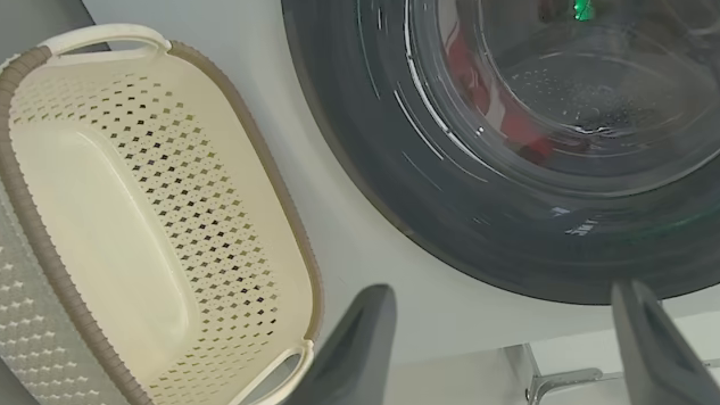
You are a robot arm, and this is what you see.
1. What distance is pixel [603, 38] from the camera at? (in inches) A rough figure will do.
17 in
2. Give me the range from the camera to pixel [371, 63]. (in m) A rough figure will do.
0.47 m
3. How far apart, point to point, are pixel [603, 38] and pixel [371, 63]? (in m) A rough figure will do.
0.19 m
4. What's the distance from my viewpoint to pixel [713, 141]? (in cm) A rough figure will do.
39 cm
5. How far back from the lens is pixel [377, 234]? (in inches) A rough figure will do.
20 in
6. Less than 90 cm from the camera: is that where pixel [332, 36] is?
yes
